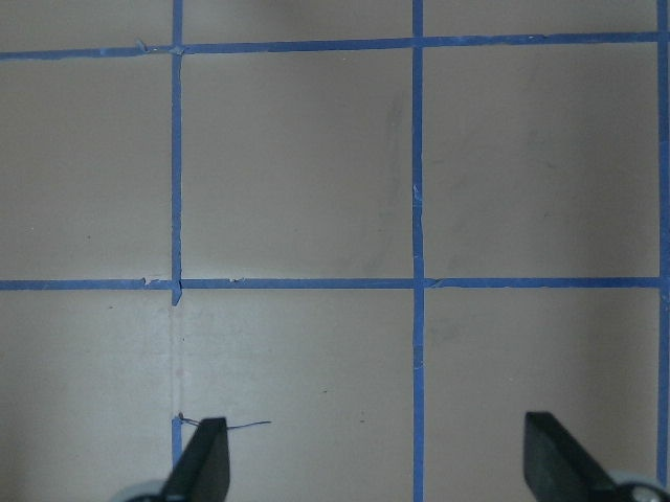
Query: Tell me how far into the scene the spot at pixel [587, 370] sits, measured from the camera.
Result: 47.7 cm
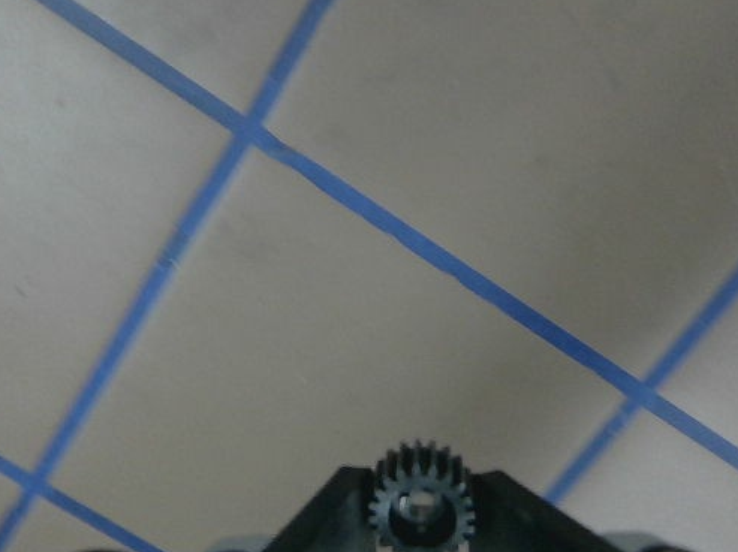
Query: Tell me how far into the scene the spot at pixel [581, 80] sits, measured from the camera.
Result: 31.7 cm
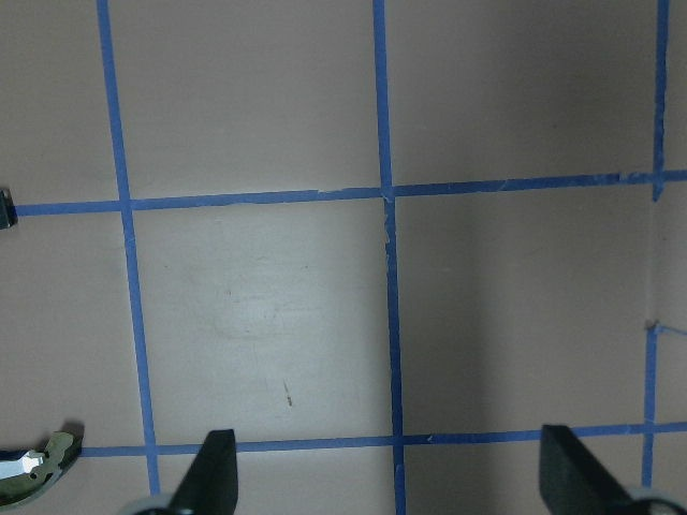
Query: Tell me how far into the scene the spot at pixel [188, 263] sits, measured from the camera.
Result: 46.3 cm
